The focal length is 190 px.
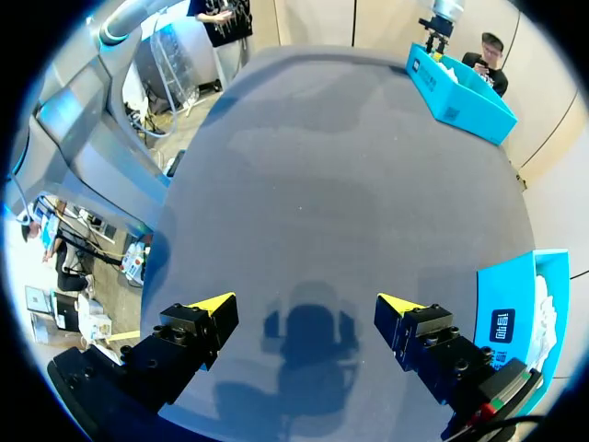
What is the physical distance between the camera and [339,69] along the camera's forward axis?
49.1cm

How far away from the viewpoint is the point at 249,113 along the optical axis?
0.413 metres

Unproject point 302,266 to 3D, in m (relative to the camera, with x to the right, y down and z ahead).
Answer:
(-0.007, 0.059, 0.280)

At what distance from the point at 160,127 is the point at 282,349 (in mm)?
2699

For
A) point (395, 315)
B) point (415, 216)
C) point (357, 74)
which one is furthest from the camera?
point (357, 74)

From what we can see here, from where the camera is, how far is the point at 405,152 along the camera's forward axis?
34.8 cm

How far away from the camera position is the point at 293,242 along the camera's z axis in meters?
0.294

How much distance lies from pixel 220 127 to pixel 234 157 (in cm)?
13.2

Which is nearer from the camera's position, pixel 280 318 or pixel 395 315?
pixel 395 315

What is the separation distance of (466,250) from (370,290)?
0.210 meters

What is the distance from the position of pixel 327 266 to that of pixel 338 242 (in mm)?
40

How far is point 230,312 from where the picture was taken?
0.103 metres

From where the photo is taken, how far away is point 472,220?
28.9cm

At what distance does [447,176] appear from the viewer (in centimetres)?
32.5

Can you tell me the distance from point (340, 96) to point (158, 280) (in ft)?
1.958

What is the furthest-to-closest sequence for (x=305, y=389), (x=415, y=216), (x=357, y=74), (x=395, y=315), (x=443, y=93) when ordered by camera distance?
(x=357, y=74) → (x=443, y=93) → (x=415, y=216) → (x=305, y=389) → (x=395, y=315)

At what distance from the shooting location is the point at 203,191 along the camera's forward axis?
0.337m

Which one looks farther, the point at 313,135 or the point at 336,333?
the point at 313,135

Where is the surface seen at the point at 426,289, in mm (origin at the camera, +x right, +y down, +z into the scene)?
(190, 100, 255)

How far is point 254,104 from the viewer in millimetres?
428

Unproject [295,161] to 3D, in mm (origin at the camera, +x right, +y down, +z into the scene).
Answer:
(-21, -121, 347)

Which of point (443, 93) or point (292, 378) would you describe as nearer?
point (292, 378)

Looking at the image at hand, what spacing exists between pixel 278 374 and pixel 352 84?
700 mm
